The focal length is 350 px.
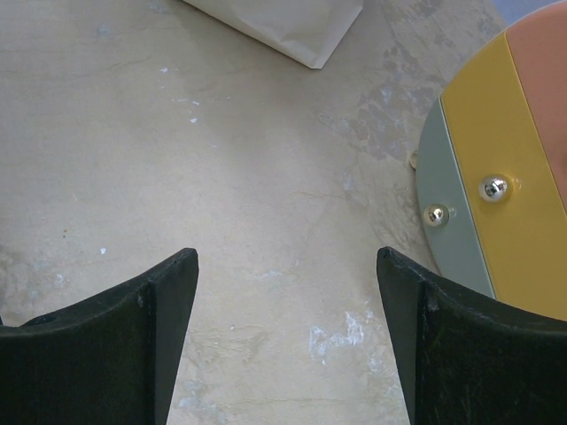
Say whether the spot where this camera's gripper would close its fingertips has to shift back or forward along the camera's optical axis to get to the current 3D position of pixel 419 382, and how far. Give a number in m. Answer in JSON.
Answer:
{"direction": "back", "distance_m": 0.048}

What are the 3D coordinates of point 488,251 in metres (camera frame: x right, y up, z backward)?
(0.163, -0.028, -0.283)

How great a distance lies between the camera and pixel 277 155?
38.8 cm

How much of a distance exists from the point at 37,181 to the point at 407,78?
440 millimetres

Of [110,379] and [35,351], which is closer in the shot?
[35,351]

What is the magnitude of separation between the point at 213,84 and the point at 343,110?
156 mm

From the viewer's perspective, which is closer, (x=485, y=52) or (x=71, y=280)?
(x=485, y=52)

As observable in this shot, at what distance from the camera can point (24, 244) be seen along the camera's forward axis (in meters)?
0.32

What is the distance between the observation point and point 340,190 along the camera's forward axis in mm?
389

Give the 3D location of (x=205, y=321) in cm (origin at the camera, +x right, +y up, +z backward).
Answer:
(-8.0, -10.0, -33.1)

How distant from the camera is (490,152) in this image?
0.889 ft

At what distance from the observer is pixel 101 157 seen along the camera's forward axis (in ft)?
1.17

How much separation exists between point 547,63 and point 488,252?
142 mm

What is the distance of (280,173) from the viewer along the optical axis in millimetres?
383

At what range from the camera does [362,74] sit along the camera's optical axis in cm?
43.6

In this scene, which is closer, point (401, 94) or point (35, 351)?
point (35, 351)

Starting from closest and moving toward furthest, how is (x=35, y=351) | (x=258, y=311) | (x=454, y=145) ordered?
(x=35, y=351)
(x=454, y=145)
(x=258, y=311)

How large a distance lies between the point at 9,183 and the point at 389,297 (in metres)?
0.38

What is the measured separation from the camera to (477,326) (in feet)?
0.23

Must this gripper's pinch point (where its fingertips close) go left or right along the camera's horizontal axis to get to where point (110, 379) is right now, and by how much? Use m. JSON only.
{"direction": "left", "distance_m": 0.039}

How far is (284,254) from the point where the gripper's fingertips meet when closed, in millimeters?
212

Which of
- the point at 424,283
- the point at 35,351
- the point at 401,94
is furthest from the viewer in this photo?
the point at 401,94

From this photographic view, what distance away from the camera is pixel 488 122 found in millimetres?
270

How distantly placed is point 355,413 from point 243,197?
0.24 m

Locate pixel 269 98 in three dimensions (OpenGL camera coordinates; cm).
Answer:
(-2.3, 13.8, -40.6)

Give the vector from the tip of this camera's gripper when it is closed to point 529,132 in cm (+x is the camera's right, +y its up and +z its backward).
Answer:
(16.7, 7.4, -8.7)

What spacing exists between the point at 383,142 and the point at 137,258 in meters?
0.30
